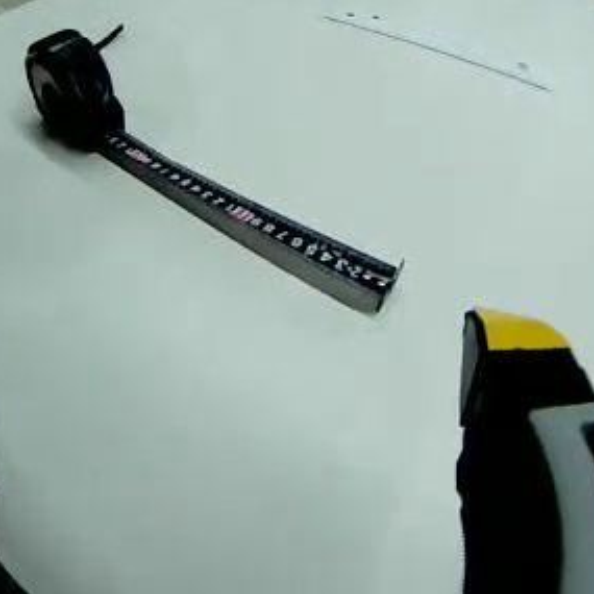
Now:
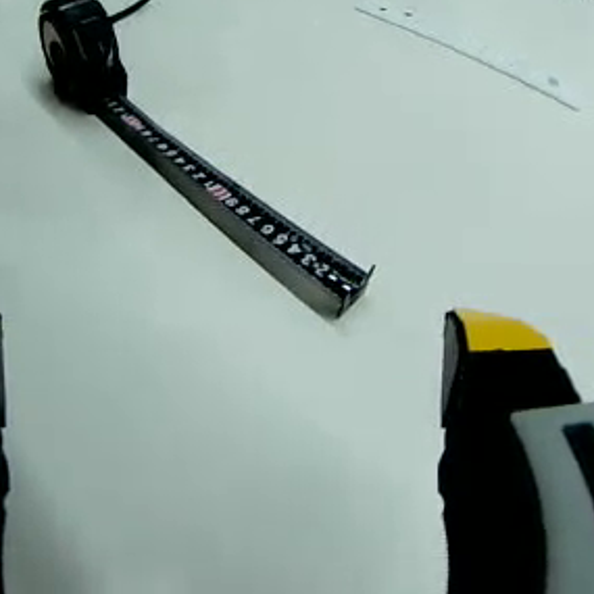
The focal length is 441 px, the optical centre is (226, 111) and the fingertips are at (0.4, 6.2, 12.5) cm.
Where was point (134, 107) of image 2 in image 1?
[136, 140]
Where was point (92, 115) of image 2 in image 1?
[94, 153]
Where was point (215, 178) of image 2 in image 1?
[235, 201]
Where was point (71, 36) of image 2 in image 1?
[66, 77]
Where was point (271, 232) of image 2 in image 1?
[301, 244]
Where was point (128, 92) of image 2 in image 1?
[125, 126]
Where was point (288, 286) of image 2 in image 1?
[325, 291]
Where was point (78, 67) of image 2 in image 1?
[74, 107]
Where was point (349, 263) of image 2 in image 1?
[379, 262]
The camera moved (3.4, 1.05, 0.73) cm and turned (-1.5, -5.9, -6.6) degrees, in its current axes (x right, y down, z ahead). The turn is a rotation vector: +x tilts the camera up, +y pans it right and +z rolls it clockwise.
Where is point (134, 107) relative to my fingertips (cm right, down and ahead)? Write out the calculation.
Same point in image 1: (136, 140)
Lens distortion: small
With the camera's turn undone = (136, 140) rotated by (1.5, 5.9, 6.6) degrees = (180, 120)
Shift in x = 180 - 134 = 46 px
Pixels from centre = 180 - 226 = -46 px
Depth = (focal length * move right - pixels from centre * move ahead) / shift = (441 * 3.4 - (-46) * 0.73) / 46 = (1499.4 - (-33.58)) / 46 = 1532.98 / 46 = 33.3 cm
Right of the camera ~ -7.1 cm
Down from the camera ~ -0.3 cm
Offset = (right, down, depth) - fingertips = (-7.1, -0.3, 33.3) - (0.4, 6.2, 12.5) = (-7.5, -6.5, 20.8) cm
Between the fingers? no
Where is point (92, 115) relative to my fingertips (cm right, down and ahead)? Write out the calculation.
Same point in image 1: (94, 153)
Lens distortion: small
With the camera's turn undone = (94, 153) rotated by (1.5, 5.9, 6.6) degrees = (139, 128)
Shift in x = 139 - 92 = 47 px
Pixels from centre = 139 - 226 = -87 px
Depth = (focal length * move right - pixels from centre * move ahead) / shift = (441 * 3.4 - (-87) * 0.73) / 47 = (1499.4 - (-63.51)) / 47 = 1562.91 / 47 = 33.3 cm
Right of the camera ~ -10.4 cm
Down from the camera ~ 0.3 cm
Offset = (right, down, depth) - fingertips = (-10.4, 0.3, 33.3) - (0.4, 6.2, 12.5) = (-10.8, -5.9, 20.8) cm
Between the fingers? no
